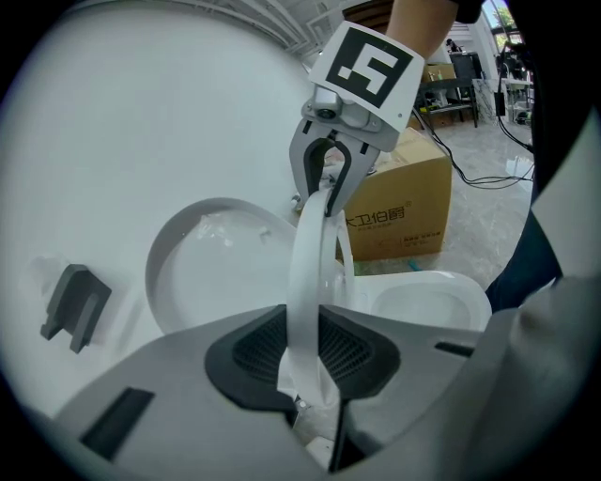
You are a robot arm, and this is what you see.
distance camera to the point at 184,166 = 0.349 metres.
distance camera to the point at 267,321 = 0.071 metres.
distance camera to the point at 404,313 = 0.476 metres.
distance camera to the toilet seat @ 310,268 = 0.098 metres.
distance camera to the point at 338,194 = 0.162 metres.
